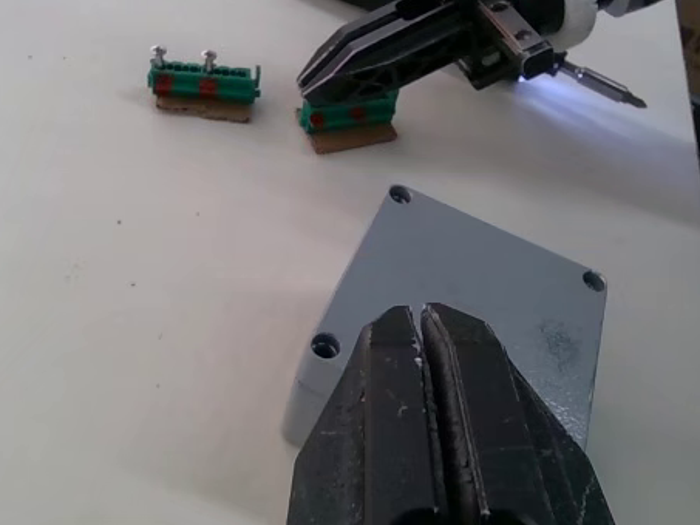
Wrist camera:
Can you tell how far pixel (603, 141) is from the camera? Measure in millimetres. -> 338
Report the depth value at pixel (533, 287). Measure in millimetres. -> 181
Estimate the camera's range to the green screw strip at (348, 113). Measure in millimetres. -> 276
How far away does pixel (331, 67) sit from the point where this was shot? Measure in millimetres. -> 260
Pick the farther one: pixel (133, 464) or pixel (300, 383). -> pixel (133, 464)
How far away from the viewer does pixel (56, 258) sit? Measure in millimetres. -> 217
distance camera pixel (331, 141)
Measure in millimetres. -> 277
